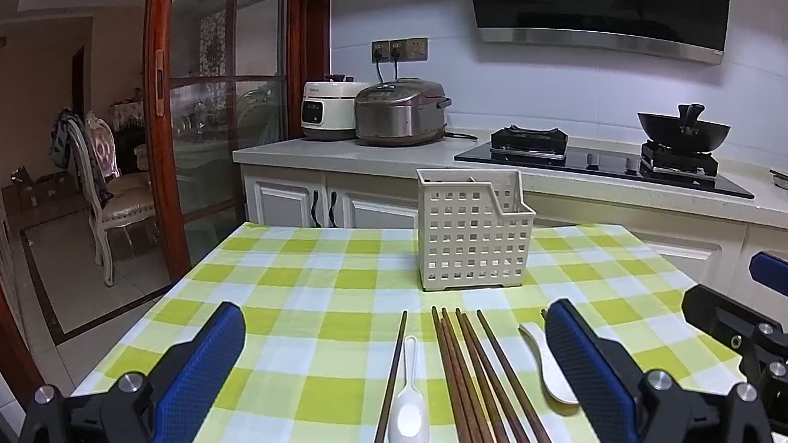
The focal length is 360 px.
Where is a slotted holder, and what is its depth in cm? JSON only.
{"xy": [474, 231], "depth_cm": 44.9}
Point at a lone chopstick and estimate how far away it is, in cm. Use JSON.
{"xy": [386, 405], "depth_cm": 28.2}
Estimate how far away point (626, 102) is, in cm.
107.9
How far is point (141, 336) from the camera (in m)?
0.338
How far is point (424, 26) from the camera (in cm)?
135.9
